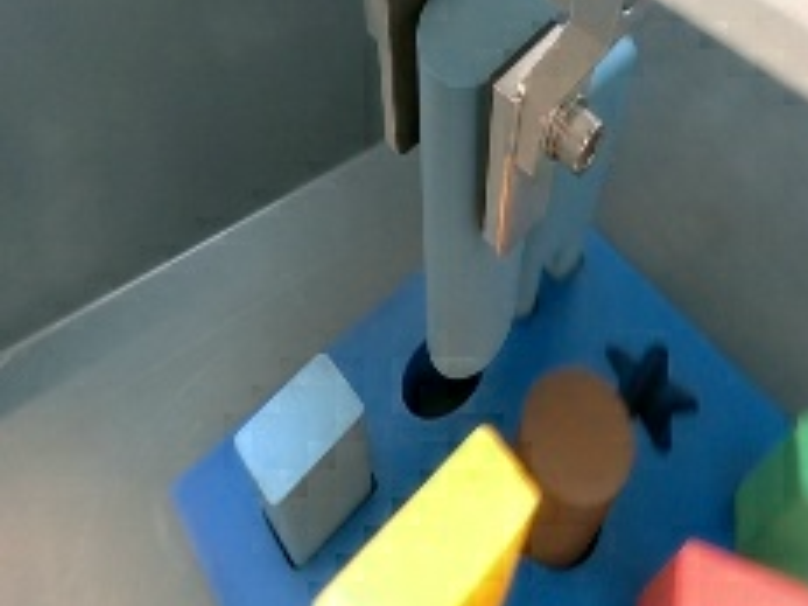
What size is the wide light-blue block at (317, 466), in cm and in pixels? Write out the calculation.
Real size ≈ 5.3 cm
Endpoints: (261, 410), (355, 504)
Size in the image = √((355 − 261)² + (504 − 410)²) = 133 px
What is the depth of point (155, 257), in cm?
34.4
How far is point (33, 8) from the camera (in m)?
0.263
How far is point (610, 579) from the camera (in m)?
0.219
